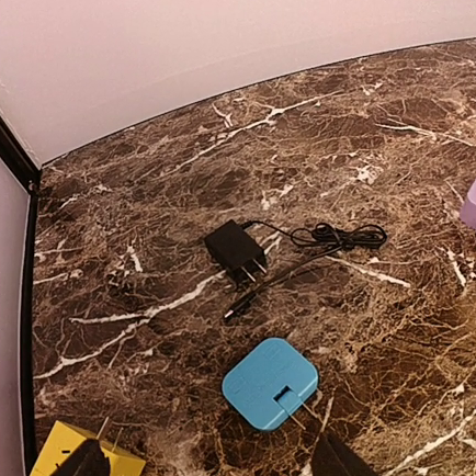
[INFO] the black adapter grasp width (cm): 3.7
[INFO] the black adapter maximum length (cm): 5.4
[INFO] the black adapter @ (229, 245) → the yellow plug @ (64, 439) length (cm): 21.5
